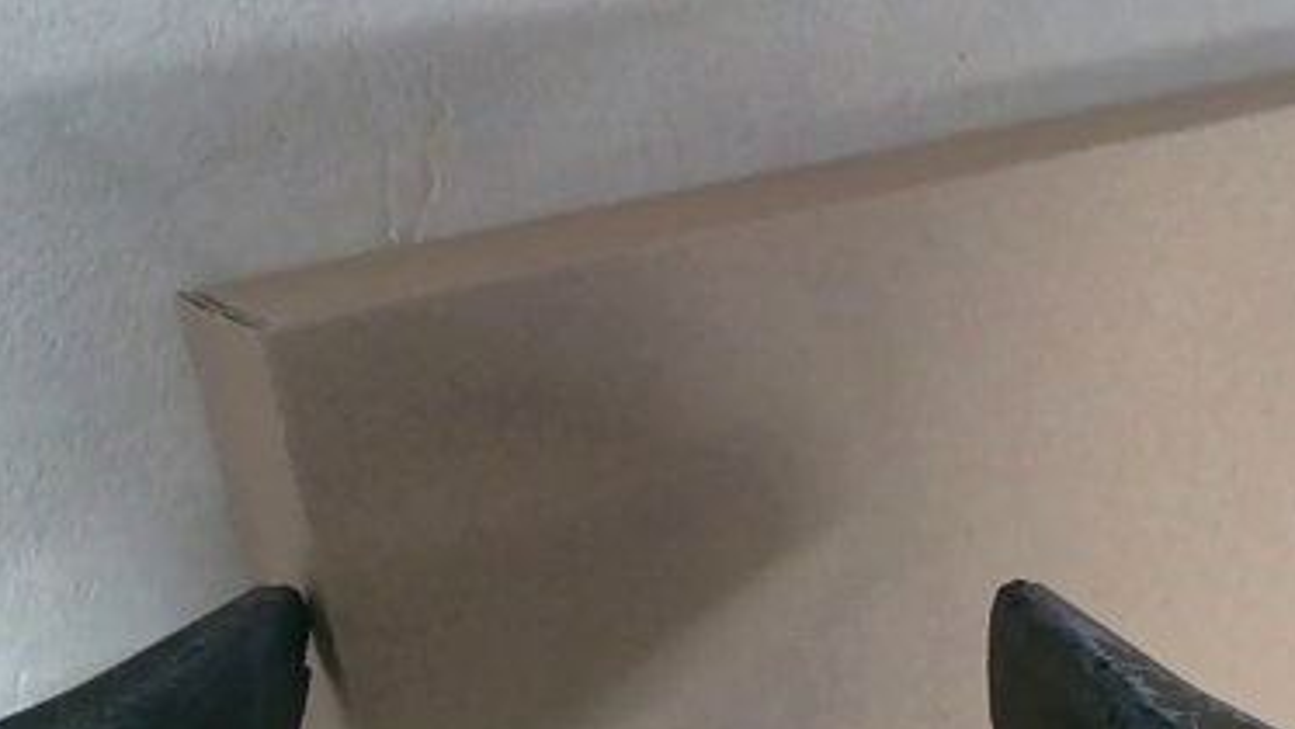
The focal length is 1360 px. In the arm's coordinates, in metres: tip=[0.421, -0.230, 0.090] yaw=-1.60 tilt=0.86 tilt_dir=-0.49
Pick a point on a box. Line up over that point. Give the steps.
Box: pixel (654, 494)
Where the gripper would land: (618, 605)
Error right in the picture ≈ 0.004 m
Error up in the picture ≈ 0.013 m
Picture right, in the arm's axes = (cos(yaw), sin(yaw)) = (cos(-1.60), sin(-1.60)) = (-0.029, -1.000)
Picture up, in the arm's axes = (-sin(yaw), cos(yaw)) = (1.000, -0.029)
Move = error right × picture right + error up × picture up = 0.004 × (-0.029, -1.000) + 0.013 × (1.000, -0.029) = (0.013, -0.004) m
Target = tip + move = (0.421, -0.230) + (0.013, -0.004) = (0.434, -0.234) m
Length of the move = √(0.013² + (-0.004)²) = 0.014 m
Already lined up (within 0.02 m)? 0.014 < 0.02, so yes
